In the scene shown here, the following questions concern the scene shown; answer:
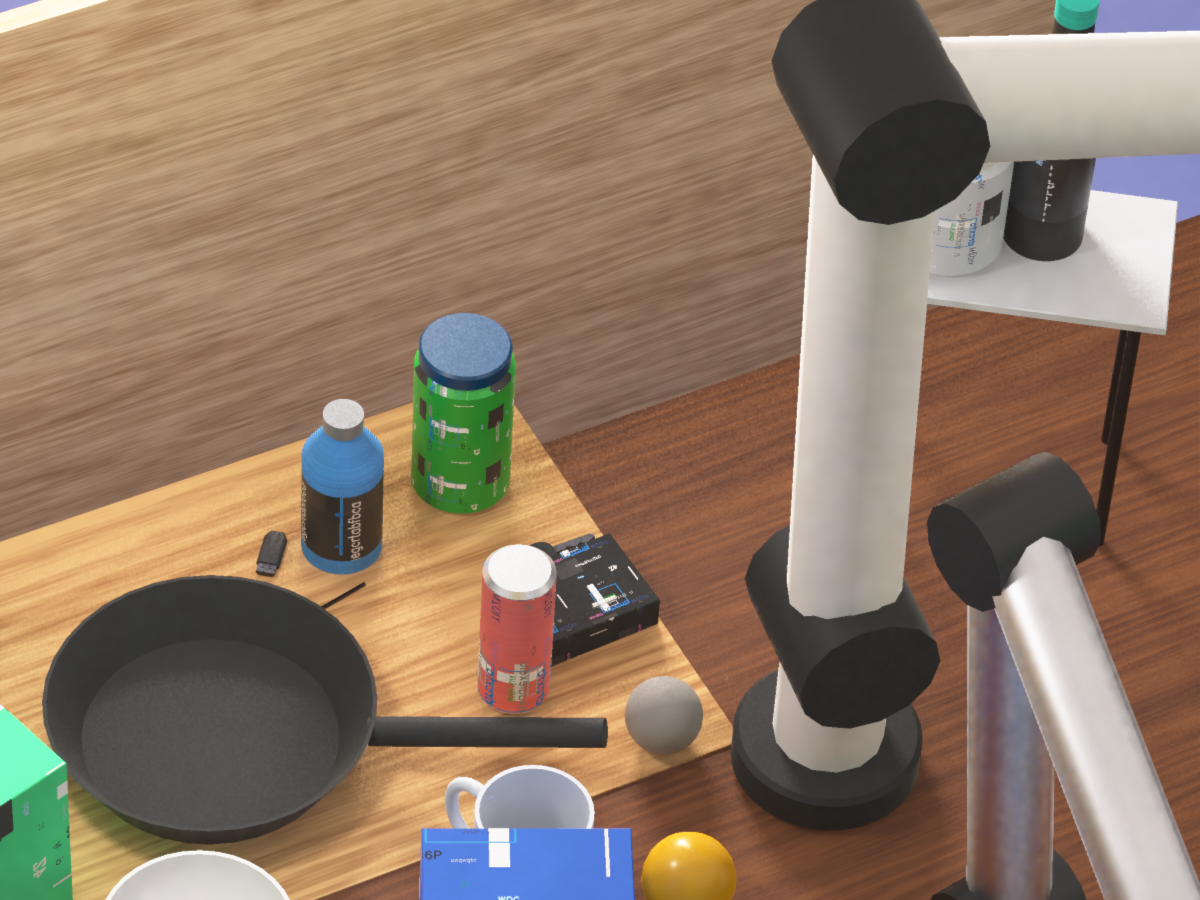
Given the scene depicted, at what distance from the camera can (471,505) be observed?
3856 millimetres

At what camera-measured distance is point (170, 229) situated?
4.013 metres

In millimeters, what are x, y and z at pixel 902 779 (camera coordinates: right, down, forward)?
(217, 236, 3670)

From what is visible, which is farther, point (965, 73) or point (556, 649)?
point (556, 649)

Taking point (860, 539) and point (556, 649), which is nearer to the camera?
point (860, 539)

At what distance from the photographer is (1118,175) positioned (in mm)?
5487

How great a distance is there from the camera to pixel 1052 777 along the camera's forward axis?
3.410m

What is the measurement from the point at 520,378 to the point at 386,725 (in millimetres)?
738

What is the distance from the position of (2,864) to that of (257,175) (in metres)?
0.740

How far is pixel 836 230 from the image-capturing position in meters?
3.276

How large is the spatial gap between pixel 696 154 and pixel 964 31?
0.257 meters

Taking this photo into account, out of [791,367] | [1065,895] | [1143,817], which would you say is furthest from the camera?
[791,367]

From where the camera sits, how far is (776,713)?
3675 mm

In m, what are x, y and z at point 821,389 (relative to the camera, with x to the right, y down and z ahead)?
(0.147, -0.040, 3.389)

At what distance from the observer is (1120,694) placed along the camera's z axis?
320.2cm

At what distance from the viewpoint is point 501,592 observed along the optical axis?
364.2 cm

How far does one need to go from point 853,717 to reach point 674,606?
26.1 cm
